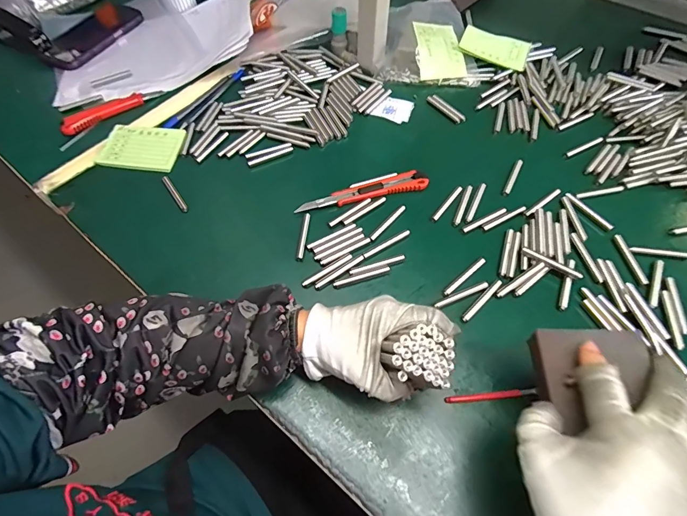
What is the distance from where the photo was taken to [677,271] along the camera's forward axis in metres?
0.400

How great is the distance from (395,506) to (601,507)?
141mm

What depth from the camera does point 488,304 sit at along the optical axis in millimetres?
379

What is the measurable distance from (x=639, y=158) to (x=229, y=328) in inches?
20.06

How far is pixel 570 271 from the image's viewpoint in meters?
0.392

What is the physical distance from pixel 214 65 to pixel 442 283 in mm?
442

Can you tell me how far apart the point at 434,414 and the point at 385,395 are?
0.065 metres

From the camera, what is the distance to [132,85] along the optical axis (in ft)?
1.891

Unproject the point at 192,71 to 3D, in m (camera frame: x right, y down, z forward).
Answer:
(-0.226, -0.279, 0.577)

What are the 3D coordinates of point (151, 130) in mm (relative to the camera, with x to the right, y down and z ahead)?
(-253, -167, 506)

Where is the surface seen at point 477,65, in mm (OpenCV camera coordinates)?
(195, -281, 575)

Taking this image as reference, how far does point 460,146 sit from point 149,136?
1.317 ft

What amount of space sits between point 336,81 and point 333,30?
9.6 centimetres

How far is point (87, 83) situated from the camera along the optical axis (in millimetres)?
580

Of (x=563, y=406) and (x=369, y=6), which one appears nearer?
(x=563, y=406)

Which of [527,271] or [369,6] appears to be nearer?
[527,271]

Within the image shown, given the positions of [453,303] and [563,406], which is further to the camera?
[453,303]

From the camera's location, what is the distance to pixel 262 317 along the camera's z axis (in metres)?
0.303

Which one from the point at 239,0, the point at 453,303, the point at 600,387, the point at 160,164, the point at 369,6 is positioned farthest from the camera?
the point at 239,0

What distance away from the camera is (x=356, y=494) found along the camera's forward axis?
0.297 metres

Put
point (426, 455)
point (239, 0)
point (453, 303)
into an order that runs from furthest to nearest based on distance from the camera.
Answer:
point (239, 0)
point (453, 303)
point (426, 455)

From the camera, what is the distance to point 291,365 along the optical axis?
0.320 meters

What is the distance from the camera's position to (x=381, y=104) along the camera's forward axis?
538 mm
